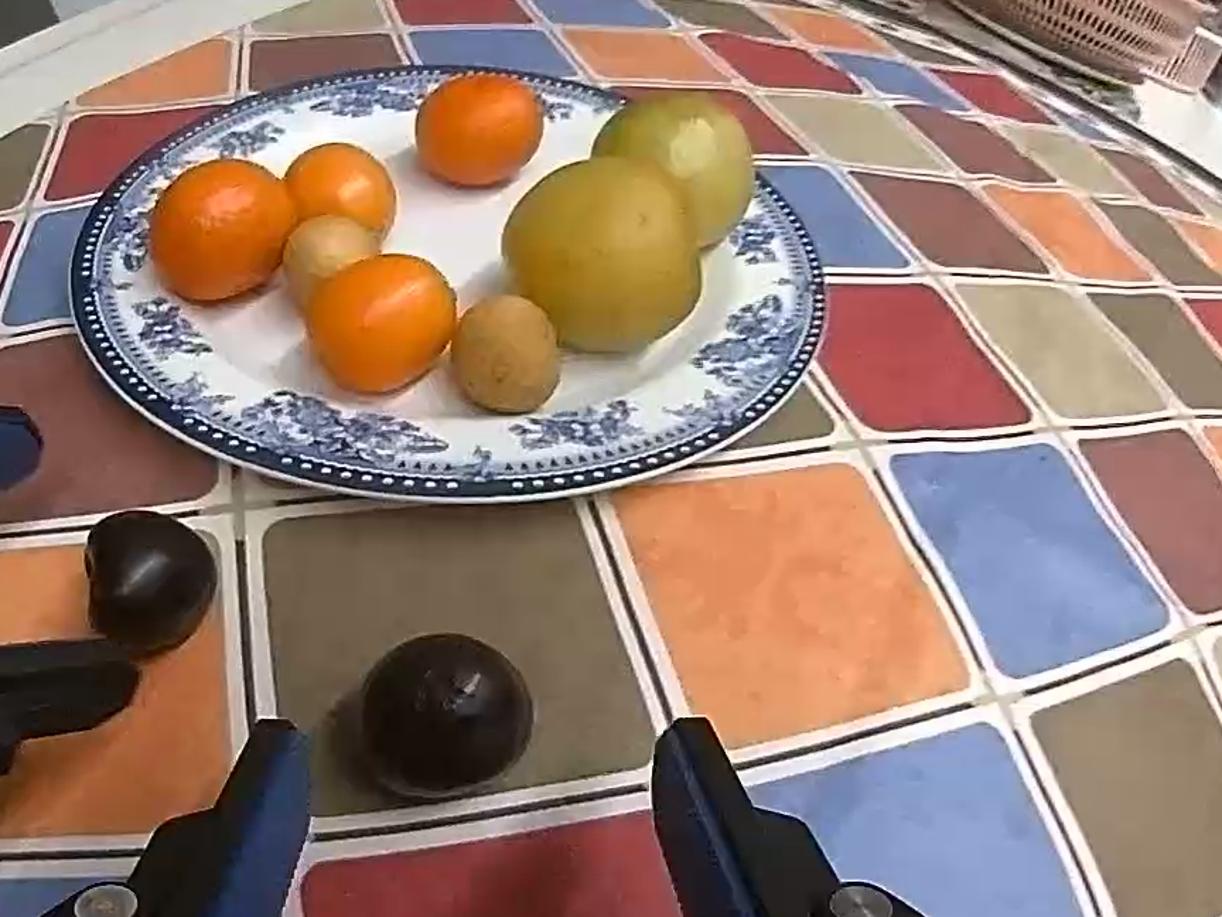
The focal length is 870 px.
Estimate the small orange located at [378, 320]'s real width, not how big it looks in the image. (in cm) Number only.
3
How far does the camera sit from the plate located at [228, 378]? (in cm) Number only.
20
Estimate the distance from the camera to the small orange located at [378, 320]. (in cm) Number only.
19
